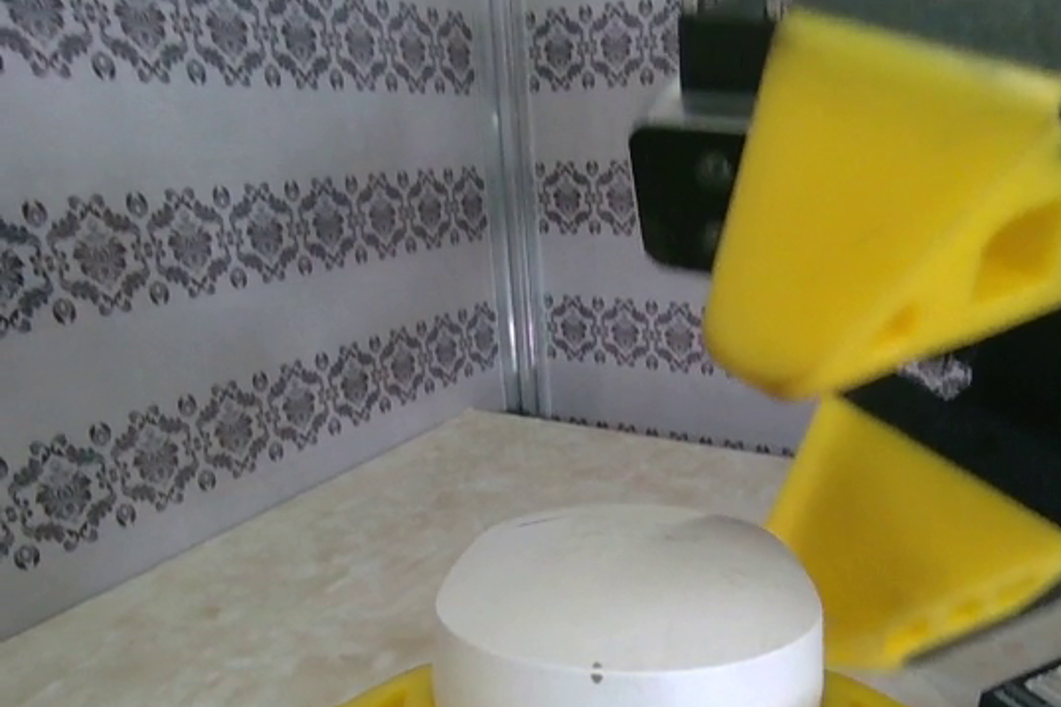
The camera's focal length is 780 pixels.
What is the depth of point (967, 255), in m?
0.074
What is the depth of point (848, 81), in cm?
7.7
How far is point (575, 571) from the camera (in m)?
0.080
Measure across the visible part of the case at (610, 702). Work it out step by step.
Real size ~ 3.5 cm
Endpoints: (435, 702), (818, 702)
Size in pixels = 818 - 435 = 383 px
